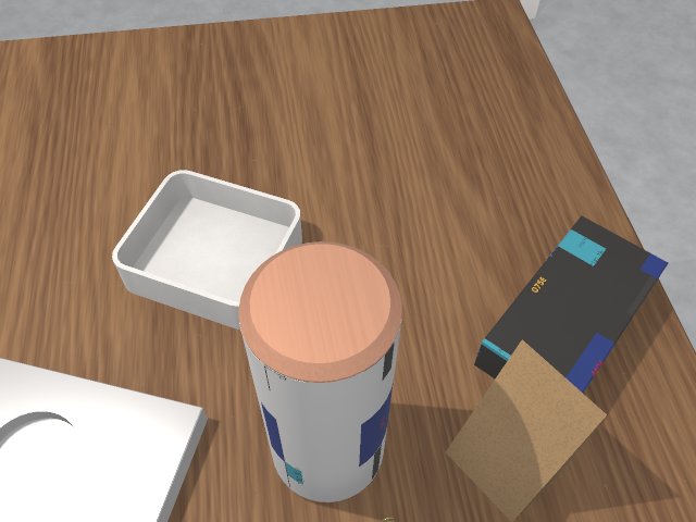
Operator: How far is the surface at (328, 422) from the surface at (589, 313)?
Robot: ~17.0 centimeters
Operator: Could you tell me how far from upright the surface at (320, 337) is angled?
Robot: ~90 degrees
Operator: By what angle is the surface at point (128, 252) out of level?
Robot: ~90 degrees
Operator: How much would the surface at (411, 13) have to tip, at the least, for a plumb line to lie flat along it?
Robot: ~90 degrees
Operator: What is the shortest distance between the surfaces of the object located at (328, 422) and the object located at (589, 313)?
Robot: ~6.0 centimeters
